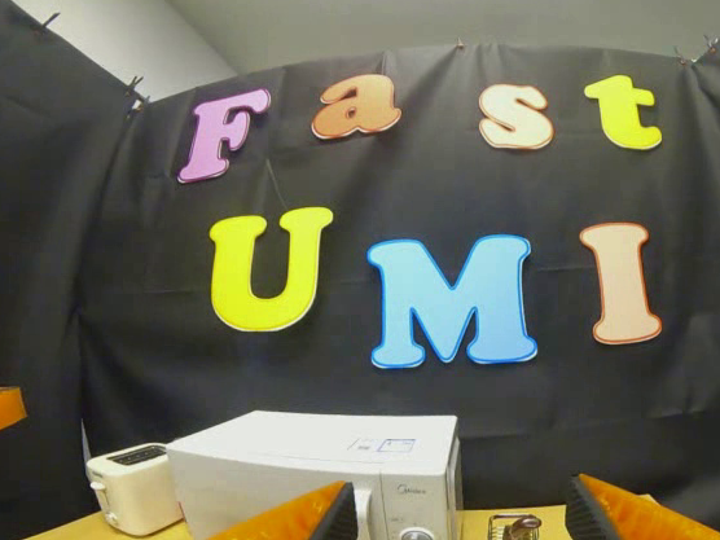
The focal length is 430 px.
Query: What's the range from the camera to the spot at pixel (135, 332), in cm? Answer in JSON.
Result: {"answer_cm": 103.2}
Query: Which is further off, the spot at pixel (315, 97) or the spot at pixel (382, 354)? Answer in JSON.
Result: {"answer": "spot at pixel (315, 97)"}
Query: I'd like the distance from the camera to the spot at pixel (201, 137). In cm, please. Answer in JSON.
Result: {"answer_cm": 114.3}
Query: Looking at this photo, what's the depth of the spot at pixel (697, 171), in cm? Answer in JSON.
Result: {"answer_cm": 75.8}
